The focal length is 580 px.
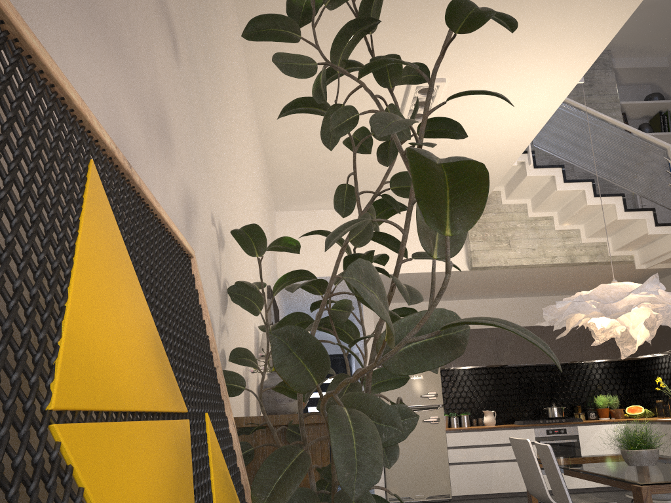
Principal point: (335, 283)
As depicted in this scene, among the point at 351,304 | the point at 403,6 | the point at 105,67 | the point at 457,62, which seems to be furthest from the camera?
the point at 457,62

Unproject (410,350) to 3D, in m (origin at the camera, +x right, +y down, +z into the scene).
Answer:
(0.15, 0.13, 1.13)

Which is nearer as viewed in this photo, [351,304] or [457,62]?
[351,304]

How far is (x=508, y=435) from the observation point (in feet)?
25.2

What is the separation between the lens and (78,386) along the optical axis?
53 centimetres

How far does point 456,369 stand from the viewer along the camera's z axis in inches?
332

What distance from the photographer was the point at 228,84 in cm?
295

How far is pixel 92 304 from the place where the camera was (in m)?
0.63

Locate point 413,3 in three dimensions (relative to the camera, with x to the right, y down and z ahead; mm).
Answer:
(467, -1685, 3493)

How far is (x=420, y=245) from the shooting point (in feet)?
22.5

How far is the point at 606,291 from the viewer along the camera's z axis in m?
3.90

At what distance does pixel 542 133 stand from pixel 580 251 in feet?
5.02

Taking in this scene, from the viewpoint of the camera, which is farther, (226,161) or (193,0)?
(226,161)

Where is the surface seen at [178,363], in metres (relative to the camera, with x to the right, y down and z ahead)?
(-0.28, 0.14, 1.03)

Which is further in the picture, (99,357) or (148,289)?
(148,289)

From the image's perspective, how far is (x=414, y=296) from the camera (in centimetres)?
134

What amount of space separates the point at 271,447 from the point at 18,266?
185 centimetres

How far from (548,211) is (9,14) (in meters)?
6.81

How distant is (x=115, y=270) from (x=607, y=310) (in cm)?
373

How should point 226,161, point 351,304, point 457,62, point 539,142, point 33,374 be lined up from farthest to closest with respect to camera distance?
point 539,142
point 457,62
point 226,161
point 351,304
point 33,374

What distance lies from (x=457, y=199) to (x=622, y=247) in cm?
639

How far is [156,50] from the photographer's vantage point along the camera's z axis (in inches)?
59.3

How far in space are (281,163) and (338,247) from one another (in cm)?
154
